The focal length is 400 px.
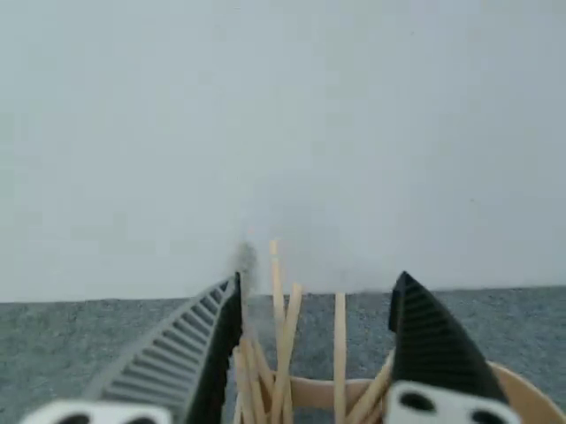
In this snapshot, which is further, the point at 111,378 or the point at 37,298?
the point at 37,298

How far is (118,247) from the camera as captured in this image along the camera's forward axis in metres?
0.42

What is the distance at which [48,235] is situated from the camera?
15.71 inches

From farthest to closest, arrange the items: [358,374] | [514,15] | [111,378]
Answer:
[358,374] > [514,15] > [111,378]

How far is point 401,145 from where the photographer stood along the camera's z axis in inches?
15.06

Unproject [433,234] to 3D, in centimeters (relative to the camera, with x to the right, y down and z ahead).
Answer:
(17.1, 2.5, 45.3)

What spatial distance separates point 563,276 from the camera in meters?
0.52

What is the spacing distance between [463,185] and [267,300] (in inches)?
9.81

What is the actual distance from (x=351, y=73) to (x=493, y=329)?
335 mm

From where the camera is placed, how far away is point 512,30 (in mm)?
327

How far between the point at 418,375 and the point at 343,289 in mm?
423

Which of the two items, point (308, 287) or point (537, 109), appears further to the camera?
point (308, 287)

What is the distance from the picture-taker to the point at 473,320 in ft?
1.54

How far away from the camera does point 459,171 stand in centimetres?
40.6

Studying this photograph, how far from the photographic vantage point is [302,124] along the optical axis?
0.36m

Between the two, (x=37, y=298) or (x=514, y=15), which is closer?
(x=514, y=15)

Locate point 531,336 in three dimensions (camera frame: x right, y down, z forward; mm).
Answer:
(284, 141, 456)

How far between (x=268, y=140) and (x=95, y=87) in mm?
148

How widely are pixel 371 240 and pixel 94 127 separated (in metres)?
0.30

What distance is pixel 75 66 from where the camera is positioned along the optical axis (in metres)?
0.31

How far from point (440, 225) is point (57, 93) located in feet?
1.29

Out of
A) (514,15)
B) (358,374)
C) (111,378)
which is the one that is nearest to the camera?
(111,378)

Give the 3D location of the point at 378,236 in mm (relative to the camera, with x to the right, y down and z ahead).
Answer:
(108, 27, 449)
